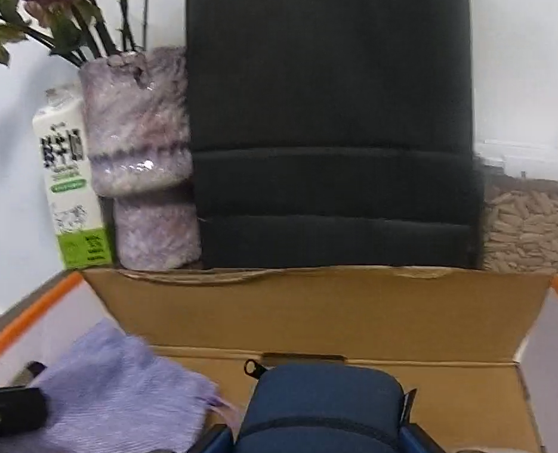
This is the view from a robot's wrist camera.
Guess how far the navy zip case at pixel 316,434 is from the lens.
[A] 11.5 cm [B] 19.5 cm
A
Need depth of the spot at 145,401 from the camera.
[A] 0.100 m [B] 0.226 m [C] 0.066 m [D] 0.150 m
B
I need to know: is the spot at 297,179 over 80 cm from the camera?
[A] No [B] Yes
A
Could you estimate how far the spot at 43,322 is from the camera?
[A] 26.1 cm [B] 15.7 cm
A
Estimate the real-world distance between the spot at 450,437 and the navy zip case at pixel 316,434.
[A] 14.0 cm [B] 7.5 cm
A
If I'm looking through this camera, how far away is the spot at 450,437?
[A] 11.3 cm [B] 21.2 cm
B
